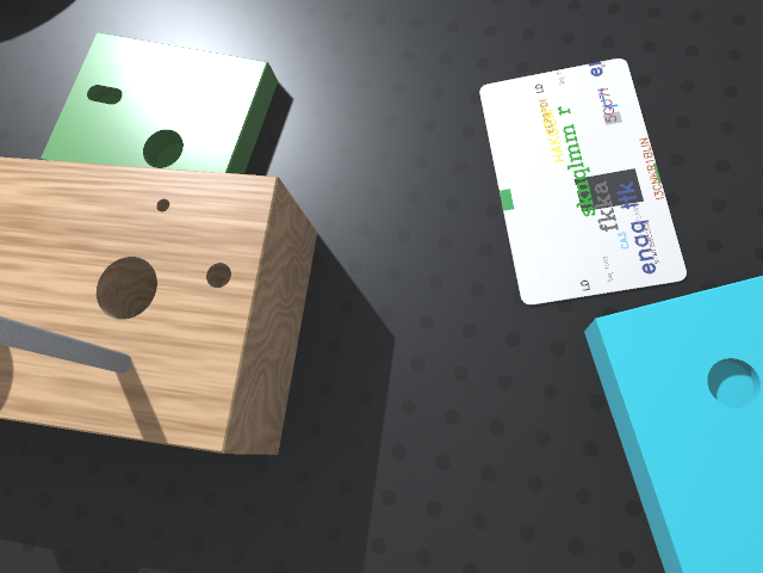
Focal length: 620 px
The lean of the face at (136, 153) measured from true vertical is 89 deg.
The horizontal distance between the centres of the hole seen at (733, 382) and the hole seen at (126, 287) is 7 inches.
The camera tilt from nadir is 18 deg.
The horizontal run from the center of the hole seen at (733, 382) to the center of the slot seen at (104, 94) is 9 inches.
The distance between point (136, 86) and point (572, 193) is 7 inches.
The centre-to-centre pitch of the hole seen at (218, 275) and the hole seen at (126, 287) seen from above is 1 inch.
